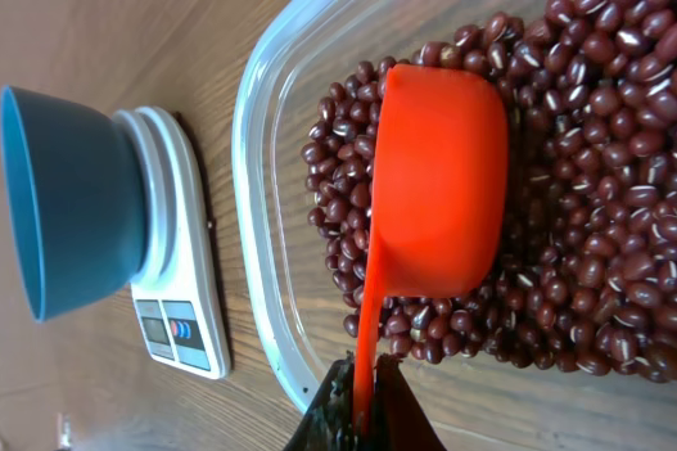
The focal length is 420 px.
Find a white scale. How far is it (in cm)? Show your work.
Position in the image: (175, 280)
Edge pixels: (146, 107), (187, 370)
Size in pixels = √((187 - 146)² + (370 - 107)²) = 266 px
Real size ≈ 21.3 cm
Distance from the camera = focal length · real size / size in pixels = 420 · 21.3 / 266 = 33.6 cm
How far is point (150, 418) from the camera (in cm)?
47.7
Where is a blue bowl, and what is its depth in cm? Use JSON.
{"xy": [68, 156], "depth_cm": 25.3}
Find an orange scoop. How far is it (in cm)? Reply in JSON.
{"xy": [439, 162], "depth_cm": 9.1}
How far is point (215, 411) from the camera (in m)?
0.348
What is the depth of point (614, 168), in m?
0.096
